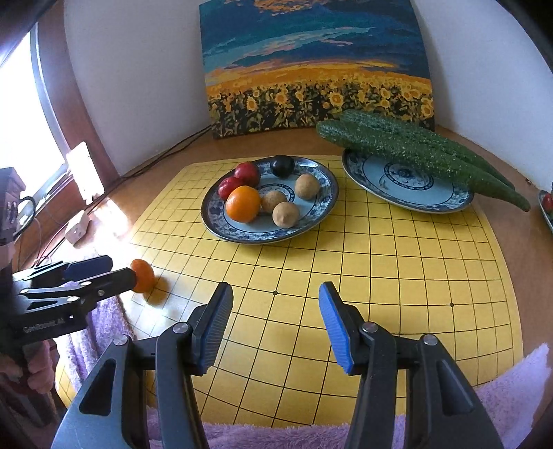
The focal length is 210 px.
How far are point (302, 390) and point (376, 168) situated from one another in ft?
0.808

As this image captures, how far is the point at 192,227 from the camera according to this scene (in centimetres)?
22.8

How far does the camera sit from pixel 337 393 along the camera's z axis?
97 mm

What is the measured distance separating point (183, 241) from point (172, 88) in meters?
0.442

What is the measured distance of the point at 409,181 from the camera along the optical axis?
210 millimetres

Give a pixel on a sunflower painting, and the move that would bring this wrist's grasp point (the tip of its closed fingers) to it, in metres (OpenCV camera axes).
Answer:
(318,69), offset (0.079, -0.354, 0.191)

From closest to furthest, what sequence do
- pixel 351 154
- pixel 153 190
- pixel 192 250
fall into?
pixel 192 250
pixel 351 154
pixel 153 190

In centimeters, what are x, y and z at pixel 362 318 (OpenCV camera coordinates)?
(3.7, 3.8, 8.3)

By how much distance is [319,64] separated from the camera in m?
0.315

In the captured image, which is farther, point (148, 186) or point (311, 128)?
point (311, 128)

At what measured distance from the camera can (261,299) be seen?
15.4cm

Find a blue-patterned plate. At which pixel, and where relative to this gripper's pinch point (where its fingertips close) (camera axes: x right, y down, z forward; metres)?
(262,238), offset (-0.014, -0.031, 0.056)

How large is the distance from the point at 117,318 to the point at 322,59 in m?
0.509

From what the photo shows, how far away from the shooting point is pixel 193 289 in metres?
0.170

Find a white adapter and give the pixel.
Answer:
(78,231)

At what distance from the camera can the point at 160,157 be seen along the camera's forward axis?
44.9 centimetres

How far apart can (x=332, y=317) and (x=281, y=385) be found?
0.211 feet

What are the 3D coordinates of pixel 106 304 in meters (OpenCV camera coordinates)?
(-0.177, 0.075, 0.157)

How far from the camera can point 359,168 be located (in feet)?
0.780

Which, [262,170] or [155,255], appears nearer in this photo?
[155,255]
